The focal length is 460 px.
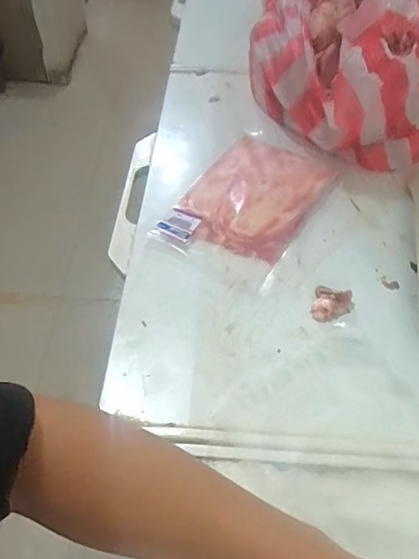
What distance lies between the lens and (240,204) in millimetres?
631

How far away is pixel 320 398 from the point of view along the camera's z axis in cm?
48.7

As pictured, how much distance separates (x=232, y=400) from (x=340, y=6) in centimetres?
58.8

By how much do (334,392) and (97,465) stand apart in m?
0.282

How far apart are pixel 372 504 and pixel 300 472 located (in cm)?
7.0

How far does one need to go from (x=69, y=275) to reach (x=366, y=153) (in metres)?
1.335

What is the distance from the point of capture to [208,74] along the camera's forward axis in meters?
0.890

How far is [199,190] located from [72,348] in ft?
4.779

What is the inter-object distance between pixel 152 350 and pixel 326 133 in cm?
39.5

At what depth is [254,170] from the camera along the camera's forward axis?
0.672 metres

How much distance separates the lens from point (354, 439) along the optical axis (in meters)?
0.460

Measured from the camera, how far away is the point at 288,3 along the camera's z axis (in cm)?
72.4

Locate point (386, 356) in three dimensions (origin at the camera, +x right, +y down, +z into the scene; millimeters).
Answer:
(200, 87, 523)

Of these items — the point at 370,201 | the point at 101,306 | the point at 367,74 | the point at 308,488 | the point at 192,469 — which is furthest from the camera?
the point at 101,306

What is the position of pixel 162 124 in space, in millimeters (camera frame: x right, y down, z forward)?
(-79, -260, 777)

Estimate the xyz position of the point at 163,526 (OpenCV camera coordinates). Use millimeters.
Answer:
(-31, 167, 310)

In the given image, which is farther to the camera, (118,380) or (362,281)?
(362,281)

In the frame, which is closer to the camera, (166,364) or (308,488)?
(308,488)

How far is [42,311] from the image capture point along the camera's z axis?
1843mm

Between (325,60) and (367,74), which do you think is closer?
(367,74)

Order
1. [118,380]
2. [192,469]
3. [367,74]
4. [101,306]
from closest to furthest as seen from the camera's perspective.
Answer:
[192,469] → [118,380] → [367,74] → [101,306]

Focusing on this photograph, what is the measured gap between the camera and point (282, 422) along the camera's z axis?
0.469m

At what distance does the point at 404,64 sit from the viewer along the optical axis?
1.980 ft
